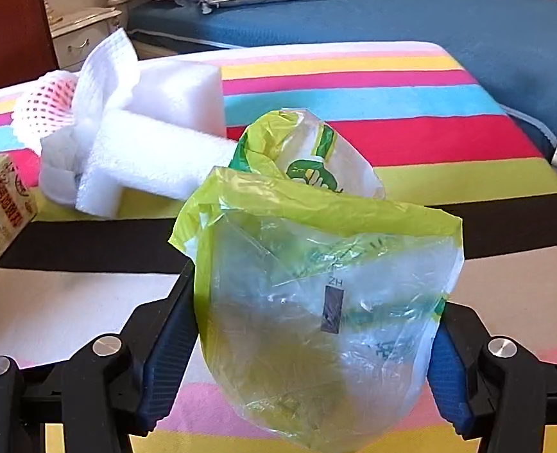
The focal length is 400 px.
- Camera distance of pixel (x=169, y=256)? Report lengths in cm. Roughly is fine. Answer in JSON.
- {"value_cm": 21}
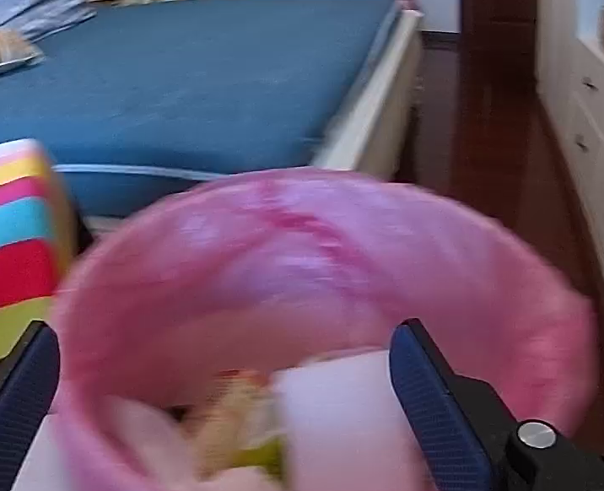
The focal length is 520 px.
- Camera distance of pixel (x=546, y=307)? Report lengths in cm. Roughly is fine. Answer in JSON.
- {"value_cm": 21}
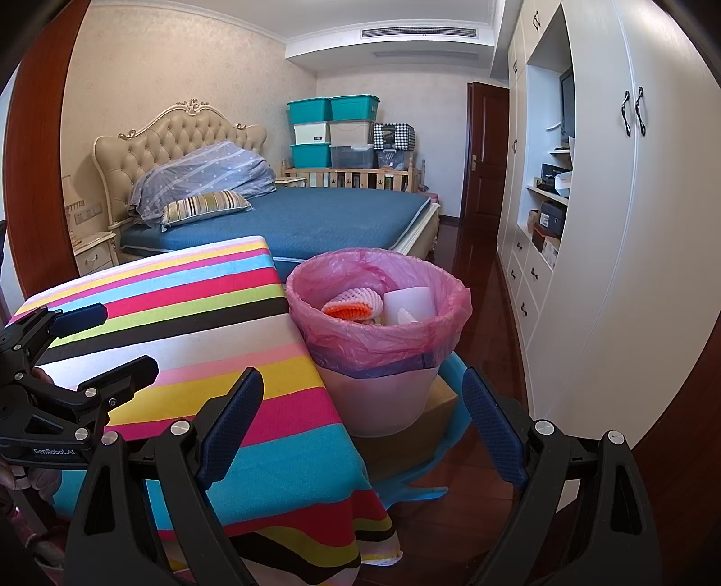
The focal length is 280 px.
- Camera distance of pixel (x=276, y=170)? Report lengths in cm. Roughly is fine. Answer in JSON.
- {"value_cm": 321}
